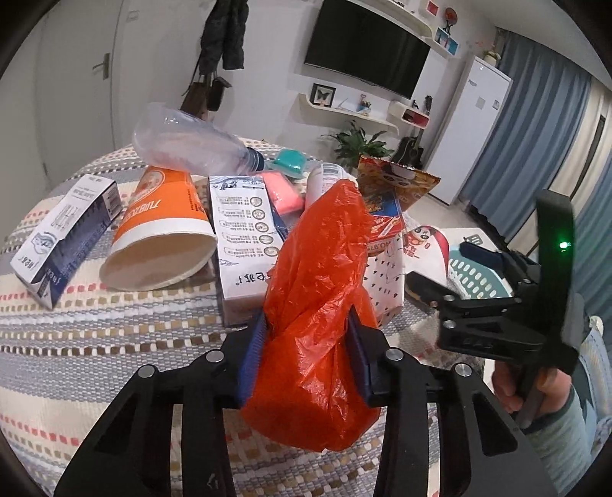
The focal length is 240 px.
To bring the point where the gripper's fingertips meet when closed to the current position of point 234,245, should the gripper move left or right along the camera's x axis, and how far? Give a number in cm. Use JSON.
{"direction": "left", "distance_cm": 5.1}

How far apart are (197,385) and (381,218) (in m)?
0.21

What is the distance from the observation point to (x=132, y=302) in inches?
5.45

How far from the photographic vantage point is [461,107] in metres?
1.61

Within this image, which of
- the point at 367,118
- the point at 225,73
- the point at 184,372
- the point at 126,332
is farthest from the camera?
the point at 367,118

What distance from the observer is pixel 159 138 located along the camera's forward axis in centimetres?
14.1

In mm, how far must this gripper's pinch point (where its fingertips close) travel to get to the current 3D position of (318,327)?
38

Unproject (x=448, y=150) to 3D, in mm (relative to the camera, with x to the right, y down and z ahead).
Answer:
(1466, -1058, 1943)

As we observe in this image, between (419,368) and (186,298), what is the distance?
0.16 metres

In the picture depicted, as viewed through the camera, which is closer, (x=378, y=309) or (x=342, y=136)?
(x=378, y=309)

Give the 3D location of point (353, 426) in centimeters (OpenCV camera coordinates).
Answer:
(1.9, 6.9, 7.3)

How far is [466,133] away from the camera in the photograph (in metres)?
1.74

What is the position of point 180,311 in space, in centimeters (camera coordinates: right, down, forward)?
(-9.1, 4.2, 14.9)

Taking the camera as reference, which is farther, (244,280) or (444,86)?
(444,86)

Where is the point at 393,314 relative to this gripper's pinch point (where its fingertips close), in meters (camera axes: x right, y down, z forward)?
(0.056, 0.004, 0.010)

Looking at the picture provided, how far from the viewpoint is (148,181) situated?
0.16 m

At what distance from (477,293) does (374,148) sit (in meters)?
1.53

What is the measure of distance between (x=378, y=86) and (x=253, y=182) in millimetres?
1993

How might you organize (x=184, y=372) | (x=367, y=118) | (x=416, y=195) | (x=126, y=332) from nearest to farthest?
(x=184, y=372), (x=126, y=332), (x=416, y=195), (x=367, y=118)

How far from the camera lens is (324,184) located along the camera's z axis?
9.47 inches

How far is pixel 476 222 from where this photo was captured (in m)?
2.27

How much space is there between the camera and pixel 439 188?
222.5 cm

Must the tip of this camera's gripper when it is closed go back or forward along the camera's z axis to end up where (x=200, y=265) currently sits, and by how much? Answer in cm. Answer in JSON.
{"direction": "forward", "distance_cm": 2.4}

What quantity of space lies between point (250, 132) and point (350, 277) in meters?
1.82

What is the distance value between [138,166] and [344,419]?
36.9cm

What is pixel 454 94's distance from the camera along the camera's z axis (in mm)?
1697

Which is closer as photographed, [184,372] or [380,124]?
[184,372]
